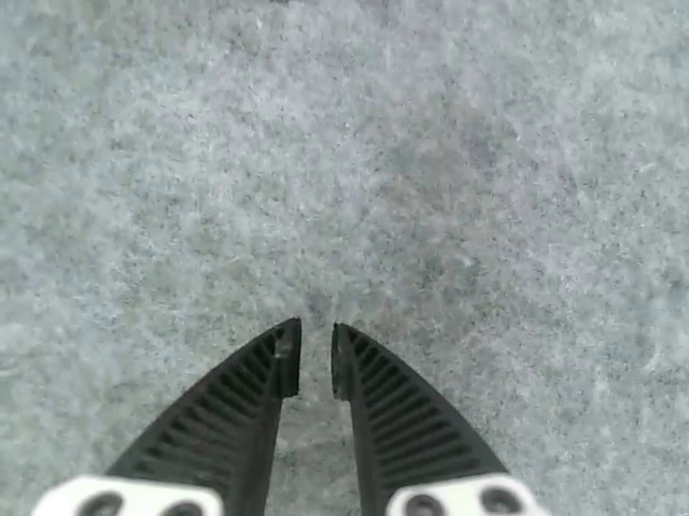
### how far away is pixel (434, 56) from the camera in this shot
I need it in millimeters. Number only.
174

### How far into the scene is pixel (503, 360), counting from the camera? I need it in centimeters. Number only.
16.1

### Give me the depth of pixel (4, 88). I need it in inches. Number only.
5.6

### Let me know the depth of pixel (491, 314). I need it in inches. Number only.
6.4

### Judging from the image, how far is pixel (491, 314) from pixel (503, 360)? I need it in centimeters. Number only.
1.6

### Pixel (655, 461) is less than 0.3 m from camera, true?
Yes

